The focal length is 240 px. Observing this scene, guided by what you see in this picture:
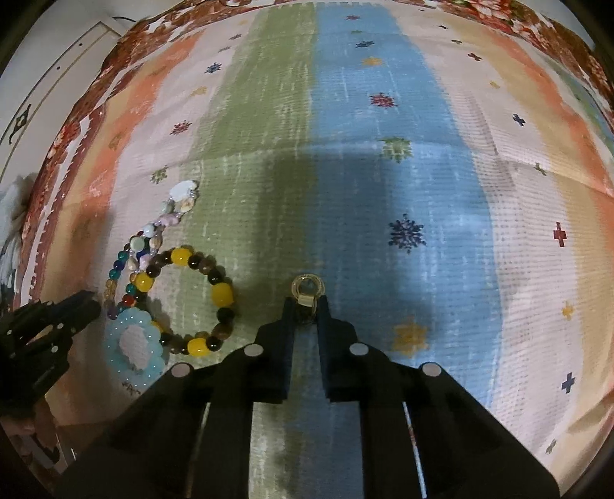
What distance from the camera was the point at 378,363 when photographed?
70 mm

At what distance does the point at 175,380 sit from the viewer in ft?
0.194

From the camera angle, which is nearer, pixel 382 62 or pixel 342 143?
pixel 342 143

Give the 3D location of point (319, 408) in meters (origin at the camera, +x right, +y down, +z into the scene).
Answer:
(0.007, 0.087, 0.106)

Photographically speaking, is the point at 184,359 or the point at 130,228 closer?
the point at 184,359

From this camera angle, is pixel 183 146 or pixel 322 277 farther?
pixel 183 146

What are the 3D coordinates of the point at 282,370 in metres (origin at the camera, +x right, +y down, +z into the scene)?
(-0.008, 0.041, 0.072)

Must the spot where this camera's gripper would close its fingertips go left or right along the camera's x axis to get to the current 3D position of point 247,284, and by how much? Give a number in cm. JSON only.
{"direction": "left", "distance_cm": 3.6}

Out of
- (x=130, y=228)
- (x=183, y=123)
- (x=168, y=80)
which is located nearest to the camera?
(x=130, y=228)

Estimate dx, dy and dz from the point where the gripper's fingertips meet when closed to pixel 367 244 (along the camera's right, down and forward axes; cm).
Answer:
(3.3, -3.9, 0.0)

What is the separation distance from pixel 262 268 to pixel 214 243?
0.124 feet

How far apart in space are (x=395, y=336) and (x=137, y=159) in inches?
10.98

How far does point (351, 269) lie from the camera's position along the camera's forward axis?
0.127 metres

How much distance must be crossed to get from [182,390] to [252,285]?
0.267ft

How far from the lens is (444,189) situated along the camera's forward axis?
0.129 metres

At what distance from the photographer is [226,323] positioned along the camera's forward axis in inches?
4.98

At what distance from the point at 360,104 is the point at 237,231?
0.136 m

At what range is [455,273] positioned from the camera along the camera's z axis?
0.115 m

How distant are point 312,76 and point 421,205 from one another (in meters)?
0.159

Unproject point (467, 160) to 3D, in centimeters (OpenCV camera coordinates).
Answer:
(11.4, -6.3, 13.1)

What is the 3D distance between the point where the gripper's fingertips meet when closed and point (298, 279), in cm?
2.0

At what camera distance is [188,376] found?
2.44 inches

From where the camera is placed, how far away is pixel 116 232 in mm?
167

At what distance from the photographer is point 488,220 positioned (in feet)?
0.387

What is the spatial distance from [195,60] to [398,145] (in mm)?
335

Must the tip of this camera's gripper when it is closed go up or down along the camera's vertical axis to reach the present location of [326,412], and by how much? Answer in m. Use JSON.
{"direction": "down", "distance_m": 0.052}

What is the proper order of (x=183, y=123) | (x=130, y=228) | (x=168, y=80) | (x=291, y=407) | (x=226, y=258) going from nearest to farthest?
1. (x=291, y=407)
2. (x=226, y=258)
3. (x=130, y=228)
4. (x=183, y=123)
5. (x=168, y=80)
